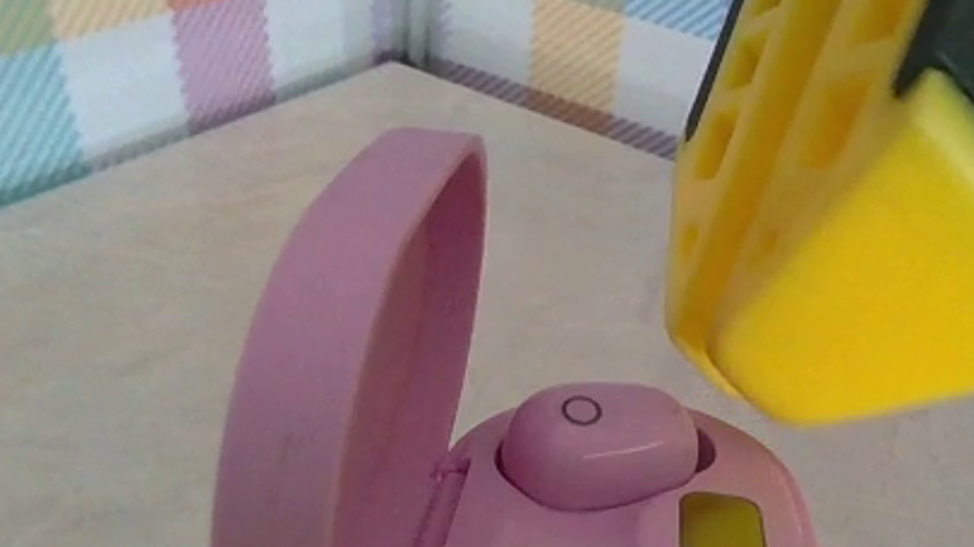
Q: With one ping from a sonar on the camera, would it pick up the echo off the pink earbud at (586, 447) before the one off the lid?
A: no
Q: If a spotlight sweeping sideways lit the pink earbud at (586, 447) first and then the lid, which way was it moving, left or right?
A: left
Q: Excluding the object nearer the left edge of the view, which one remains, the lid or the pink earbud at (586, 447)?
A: the pink earbud
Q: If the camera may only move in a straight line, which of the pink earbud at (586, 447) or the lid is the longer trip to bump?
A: the pink earbud
